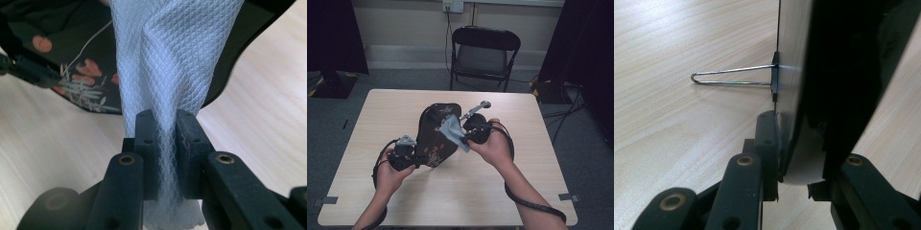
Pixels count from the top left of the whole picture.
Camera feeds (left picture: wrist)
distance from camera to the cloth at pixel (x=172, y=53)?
The cloth at pixel (x=172, y=53) sits about 97 mm away.

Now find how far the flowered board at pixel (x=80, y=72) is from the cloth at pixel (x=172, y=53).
About 120 mm, straight-line.

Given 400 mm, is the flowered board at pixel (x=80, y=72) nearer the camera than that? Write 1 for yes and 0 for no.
1

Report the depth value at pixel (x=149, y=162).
76 mm or so.

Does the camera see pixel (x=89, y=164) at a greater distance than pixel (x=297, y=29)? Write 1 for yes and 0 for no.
0

